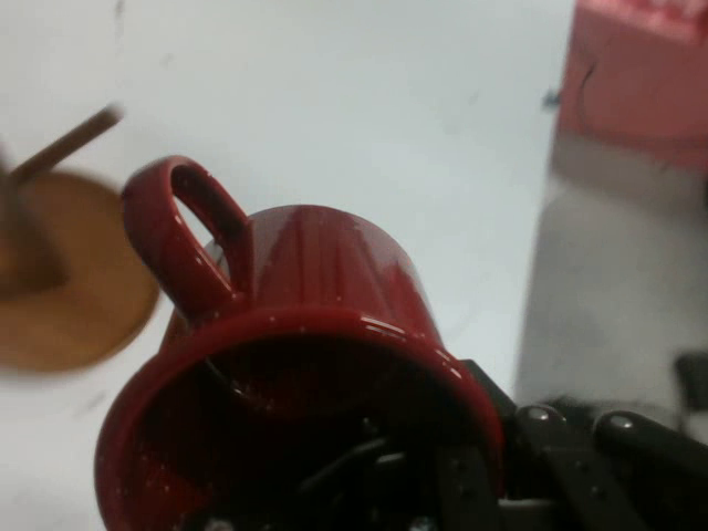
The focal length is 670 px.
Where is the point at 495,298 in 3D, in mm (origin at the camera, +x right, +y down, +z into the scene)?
(107, 26, 511)

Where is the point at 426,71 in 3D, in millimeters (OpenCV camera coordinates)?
(62, -167, 578)

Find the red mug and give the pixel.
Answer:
(321, 333)

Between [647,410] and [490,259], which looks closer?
[490,259]

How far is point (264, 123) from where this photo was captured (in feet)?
1.720

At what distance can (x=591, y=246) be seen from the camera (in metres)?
1.179

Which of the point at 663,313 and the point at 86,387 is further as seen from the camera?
the point at 663,313

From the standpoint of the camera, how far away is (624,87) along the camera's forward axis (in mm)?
1141

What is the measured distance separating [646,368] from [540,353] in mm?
187

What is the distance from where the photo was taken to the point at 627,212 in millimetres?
1222

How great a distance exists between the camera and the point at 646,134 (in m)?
1.225

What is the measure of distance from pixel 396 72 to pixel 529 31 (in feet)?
0.474

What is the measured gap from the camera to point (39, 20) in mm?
516

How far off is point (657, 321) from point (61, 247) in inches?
39.73

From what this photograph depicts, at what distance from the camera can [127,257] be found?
44.8 cm

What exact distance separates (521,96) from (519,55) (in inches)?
1.74

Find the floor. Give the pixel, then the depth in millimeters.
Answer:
[620, 288], 1160 millimeters

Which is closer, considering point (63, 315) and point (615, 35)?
point (63, 315)

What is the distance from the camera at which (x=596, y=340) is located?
1113 mm
